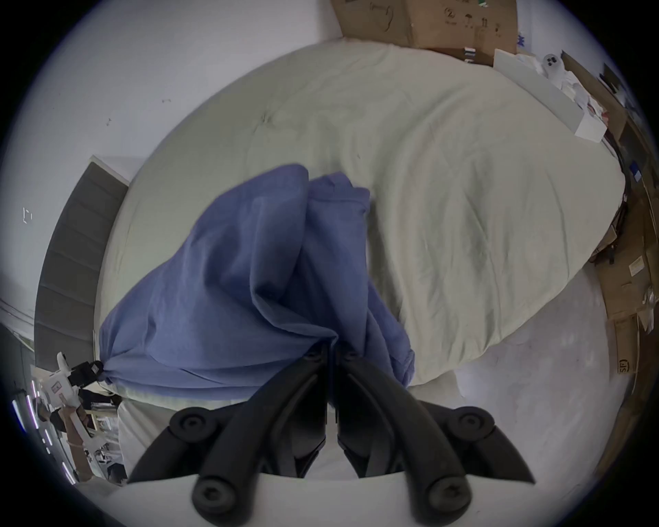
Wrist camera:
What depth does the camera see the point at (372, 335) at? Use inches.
roughly 4.4 in

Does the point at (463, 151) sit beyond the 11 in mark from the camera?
no

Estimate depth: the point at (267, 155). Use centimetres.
roughly 22.2 cm

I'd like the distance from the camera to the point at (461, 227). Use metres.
roughly 0.126 m

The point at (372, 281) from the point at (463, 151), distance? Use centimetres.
roughly 16.2 cm

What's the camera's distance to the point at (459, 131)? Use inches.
roughly 5.9 in

